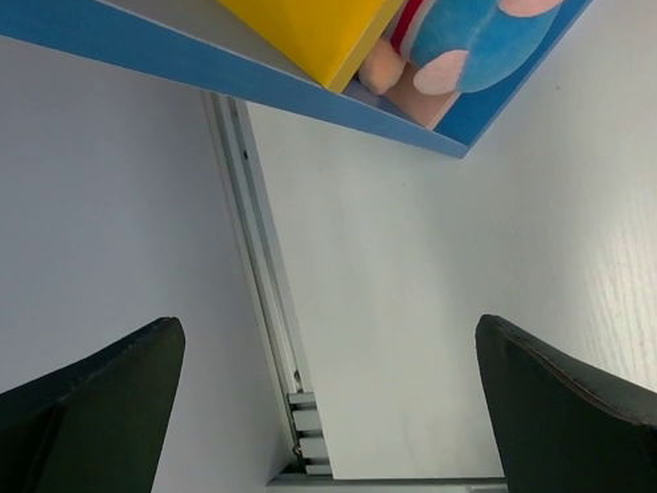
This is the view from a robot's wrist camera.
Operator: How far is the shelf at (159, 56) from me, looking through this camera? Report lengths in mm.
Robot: Around 116 mm.
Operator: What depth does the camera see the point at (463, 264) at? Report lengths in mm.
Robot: Around 436 mm.
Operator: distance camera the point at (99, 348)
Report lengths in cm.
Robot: Around 40.9 cm.
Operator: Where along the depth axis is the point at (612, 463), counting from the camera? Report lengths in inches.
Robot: Around 3.0 in.
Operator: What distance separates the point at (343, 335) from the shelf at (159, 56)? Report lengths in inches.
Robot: Around 15.7 in.
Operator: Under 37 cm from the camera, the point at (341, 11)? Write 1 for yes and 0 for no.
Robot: 1
